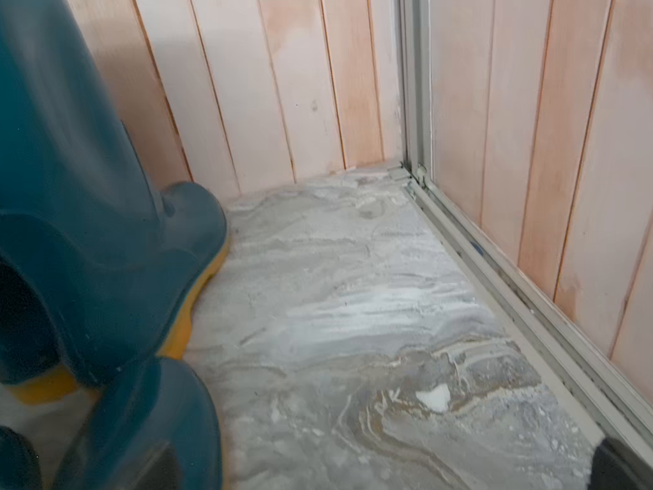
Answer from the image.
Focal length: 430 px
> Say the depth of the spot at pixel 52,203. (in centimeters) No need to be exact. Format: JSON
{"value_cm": 24}
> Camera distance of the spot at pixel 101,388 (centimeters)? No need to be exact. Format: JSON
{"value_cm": 30}
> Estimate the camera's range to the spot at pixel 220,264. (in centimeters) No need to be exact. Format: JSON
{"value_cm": 42}
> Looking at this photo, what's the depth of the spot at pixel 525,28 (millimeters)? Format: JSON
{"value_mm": 310}
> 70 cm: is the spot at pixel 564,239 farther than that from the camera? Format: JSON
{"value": false}
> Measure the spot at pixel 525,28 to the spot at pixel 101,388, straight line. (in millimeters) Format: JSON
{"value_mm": 382}
